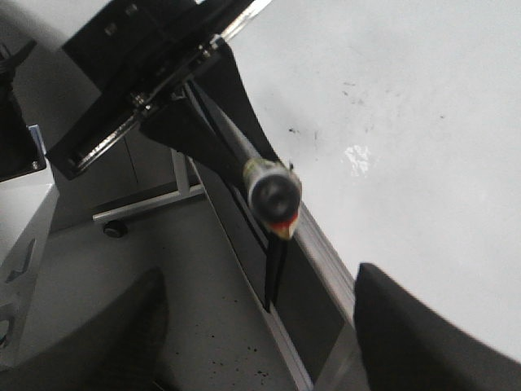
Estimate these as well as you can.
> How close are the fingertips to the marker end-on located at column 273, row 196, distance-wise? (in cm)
5.2 centimetres.
